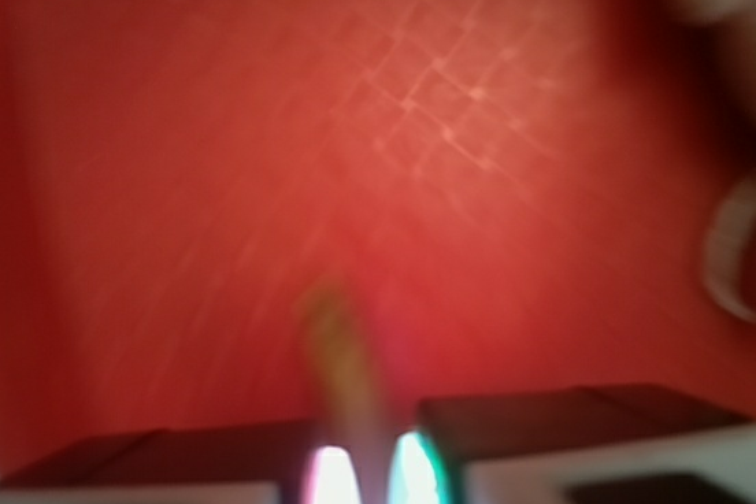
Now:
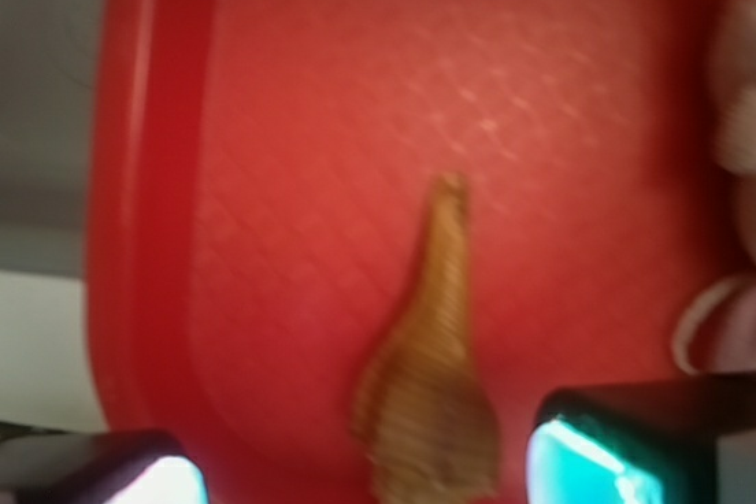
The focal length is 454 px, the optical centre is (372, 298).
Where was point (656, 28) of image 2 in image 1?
out of view
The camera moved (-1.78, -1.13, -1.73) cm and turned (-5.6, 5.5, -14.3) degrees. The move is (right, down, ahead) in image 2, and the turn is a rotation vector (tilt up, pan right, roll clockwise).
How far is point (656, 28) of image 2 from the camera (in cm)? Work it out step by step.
Match in image 1: out of view, so can't triangulate
Depth ≈ 9.8 cm
